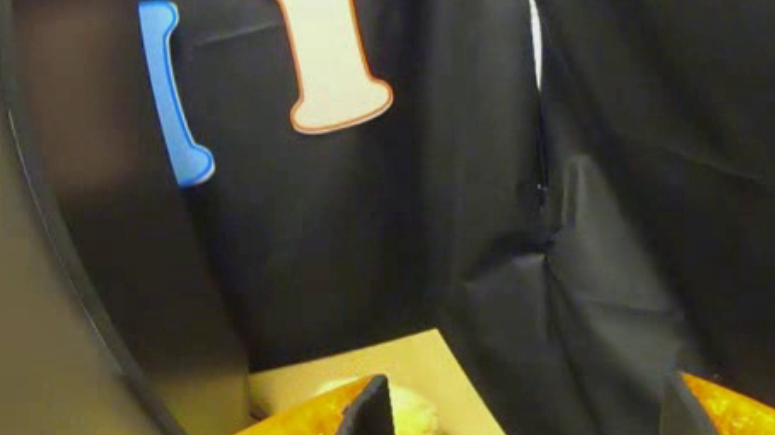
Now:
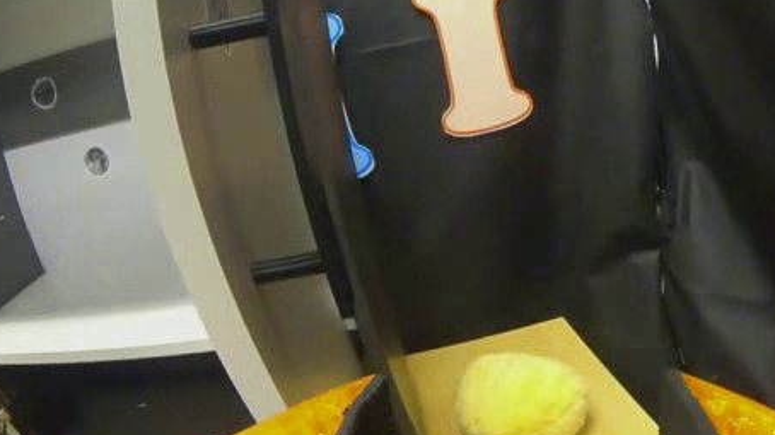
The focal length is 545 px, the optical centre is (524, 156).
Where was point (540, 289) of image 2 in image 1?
[412, 296]
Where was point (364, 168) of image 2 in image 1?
[202, 171]
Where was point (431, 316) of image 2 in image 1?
[284, 330]
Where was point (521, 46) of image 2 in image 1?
[381, 32]
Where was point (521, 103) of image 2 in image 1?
[379, 94]
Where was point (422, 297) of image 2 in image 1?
[274, 310]
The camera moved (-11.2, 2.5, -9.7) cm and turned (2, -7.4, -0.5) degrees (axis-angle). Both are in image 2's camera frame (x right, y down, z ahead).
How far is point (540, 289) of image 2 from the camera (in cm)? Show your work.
Match in image 1: (412, 296)
Lens distortion: too large to triangulate
Depth by eye ~ 105.9 cm
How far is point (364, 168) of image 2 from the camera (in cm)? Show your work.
Match in image 1: (202, 171)
Lens distortion: too large to triangulate
Depth by eye ~ 85.9 cm
